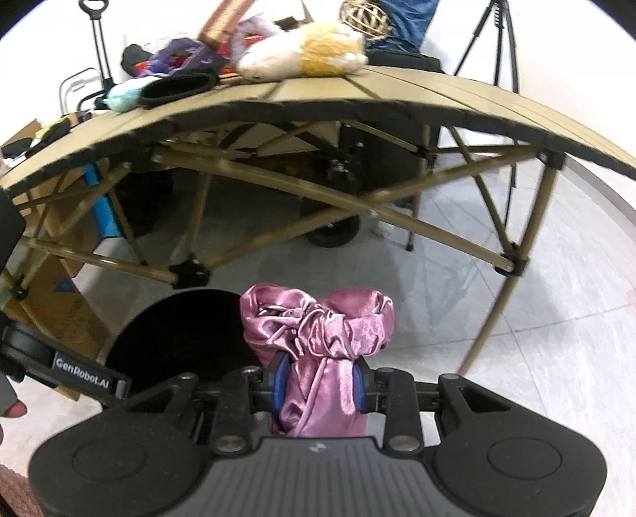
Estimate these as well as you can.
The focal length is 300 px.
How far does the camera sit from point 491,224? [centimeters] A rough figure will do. 93 centimeters, roughly.
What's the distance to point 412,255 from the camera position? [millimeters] Close to 809 millimeters.
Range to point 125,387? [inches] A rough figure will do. It's 6 inches away.
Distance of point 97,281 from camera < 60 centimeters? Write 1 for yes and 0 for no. 0
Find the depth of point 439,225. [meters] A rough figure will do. 0.92 meters from the camera.
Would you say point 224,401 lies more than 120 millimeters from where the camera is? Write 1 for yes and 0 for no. 0
